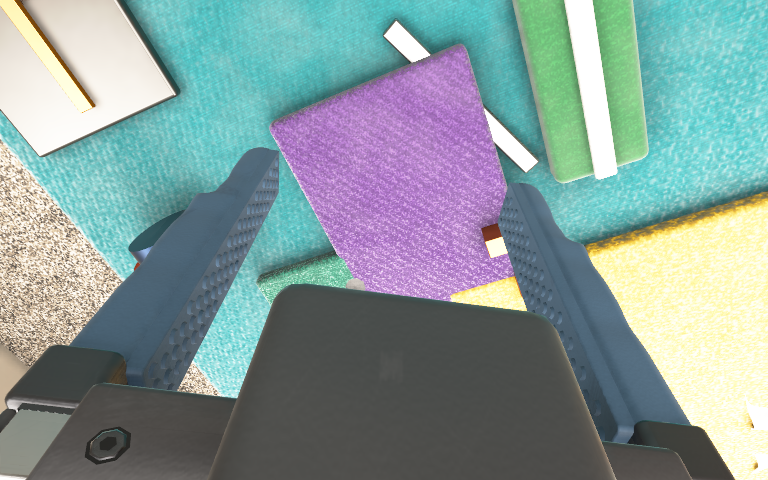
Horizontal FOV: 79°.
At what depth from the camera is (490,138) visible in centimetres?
40.4

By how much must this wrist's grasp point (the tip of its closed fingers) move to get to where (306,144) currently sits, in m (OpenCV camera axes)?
(-0.071, -0.065, 0.245)

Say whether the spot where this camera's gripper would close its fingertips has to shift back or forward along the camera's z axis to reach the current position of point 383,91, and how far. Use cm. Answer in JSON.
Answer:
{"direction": "forward", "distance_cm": 21.8}

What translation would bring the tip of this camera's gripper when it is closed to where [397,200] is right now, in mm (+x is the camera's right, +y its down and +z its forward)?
(10, -18, 271)

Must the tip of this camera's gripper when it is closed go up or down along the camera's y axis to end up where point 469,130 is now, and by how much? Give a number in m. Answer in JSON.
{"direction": "up", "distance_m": 0.075}

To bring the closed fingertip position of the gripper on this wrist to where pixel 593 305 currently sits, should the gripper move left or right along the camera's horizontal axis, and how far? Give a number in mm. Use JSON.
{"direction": "right", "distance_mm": 45}

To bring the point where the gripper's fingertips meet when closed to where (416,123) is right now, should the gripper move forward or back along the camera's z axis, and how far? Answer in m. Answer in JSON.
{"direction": "forward", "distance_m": 0.231}

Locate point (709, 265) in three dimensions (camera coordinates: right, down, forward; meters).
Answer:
(0.321, 0.025, 0.461)

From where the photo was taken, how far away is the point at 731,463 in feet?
2.05

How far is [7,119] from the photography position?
1.419ft

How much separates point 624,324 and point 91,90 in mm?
453

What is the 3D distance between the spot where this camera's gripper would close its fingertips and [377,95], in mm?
242

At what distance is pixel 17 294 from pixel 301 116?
164.8 cm

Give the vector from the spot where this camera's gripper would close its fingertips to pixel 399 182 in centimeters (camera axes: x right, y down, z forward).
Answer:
(1.1, -3.4, 26.1)

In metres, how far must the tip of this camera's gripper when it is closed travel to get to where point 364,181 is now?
0.27

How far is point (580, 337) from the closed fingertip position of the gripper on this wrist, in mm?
88

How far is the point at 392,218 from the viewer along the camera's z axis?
0.45 metres

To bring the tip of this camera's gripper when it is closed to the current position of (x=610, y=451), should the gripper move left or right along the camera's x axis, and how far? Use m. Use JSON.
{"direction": "right", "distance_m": 0.028}

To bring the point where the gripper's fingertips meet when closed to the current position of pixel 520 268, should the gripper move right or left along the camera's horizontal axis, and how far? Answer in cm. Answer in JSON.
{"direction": "right", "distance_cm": 3.8}

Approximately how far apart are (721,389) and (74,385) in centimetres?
67.4
